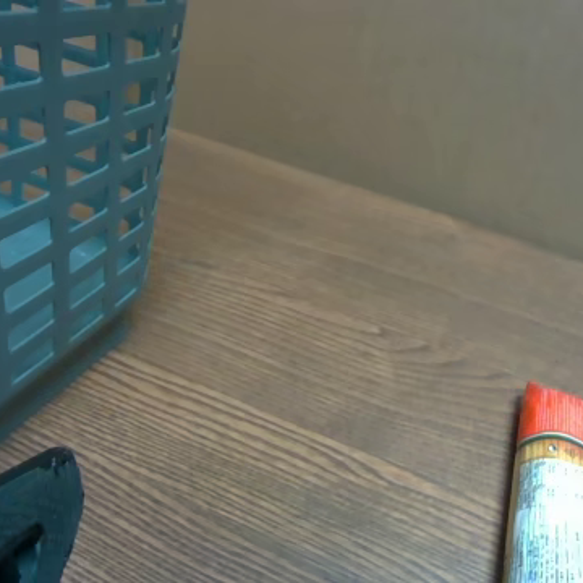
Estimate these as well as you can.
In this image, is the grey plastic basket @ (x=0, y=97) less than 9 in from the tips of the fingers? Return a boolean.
True

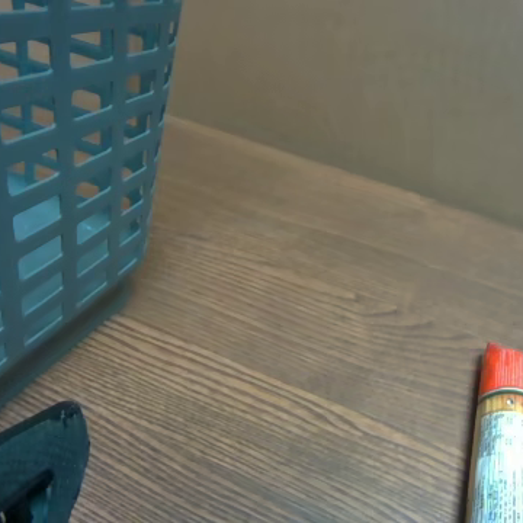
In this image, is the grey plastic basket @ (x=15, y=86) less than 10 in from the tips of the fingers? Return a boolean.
True

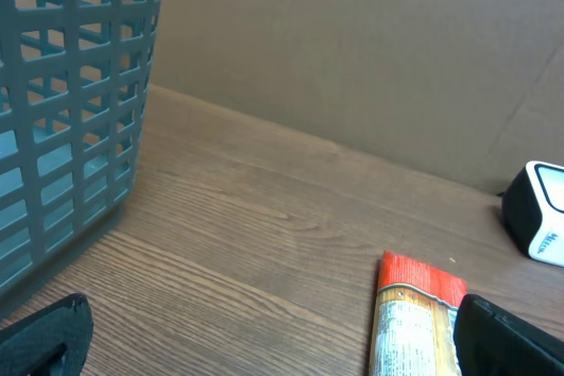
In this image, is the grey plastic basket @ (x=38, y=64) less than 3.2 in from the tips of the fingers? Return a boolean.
False

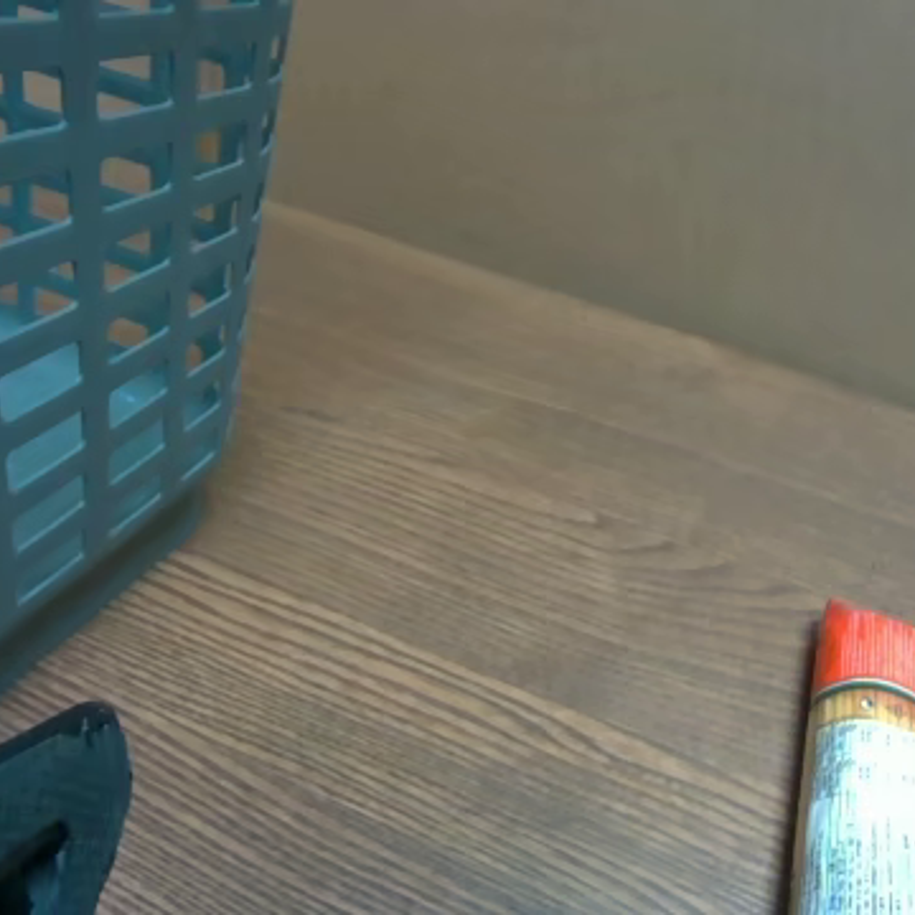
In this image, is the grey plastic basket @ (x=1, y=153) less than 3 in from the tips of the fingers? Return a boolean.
False

